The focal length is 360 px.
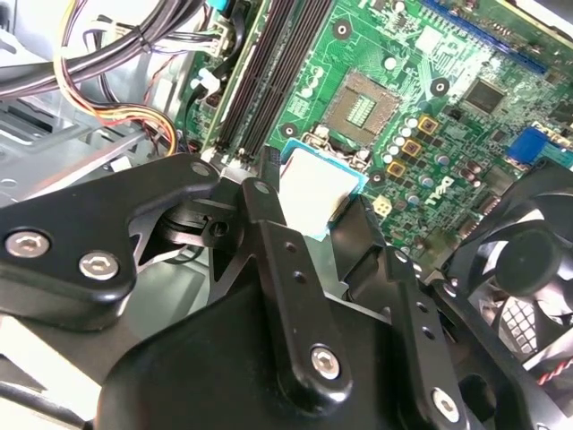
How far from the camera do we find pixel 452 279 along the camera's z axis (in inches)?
8.88

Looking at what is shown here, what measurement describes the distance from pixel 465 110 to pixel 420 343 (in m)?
0.208

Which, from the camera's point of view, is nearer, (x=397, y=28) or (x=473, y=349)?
(x=473, y=349)

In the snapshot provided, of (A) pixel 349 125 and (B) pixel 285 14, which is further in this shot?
(A) pixel 349 125

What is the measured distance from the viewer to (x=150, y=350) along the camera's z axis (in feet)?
0.194

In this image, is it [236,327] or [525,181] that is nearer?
[236,327]

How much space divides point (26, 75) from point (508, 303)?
275mm

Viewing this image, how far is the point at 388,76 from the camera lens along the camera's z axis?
0.236 metres

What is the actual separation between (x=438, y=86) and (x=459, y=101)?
0.018 meters

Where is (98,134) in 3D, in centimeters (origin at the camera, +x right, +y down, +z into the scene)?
(-15.1, -6.3, 28.5)

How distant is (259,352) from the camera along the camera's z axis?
6.7 centimetres

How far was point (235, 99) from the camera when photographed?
24.3 cm

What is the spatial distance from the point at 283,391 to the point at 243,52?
19.3 cm

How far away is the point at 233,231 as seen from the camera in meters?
0.113

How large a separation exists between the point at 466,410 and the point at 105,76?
277 millimetres

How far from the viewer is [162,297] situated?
0.287 metres

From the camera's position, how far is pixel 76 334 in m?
0.063

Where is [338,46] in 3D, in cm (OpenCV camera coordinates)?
(3.5, -10.9, 23.1)

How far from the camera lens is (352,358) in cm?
7.7

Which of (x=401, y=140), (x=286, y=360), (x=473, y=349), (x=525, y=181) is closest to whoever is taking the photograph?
(x=286, y=360)

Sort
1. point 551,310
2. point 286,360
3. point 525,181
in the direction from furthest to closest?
1. point 525,181
2. point 551,310
3. point 286,360

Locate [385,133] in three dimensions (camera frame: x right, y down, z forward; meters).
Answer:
(0.072, -0.057, 0.253)
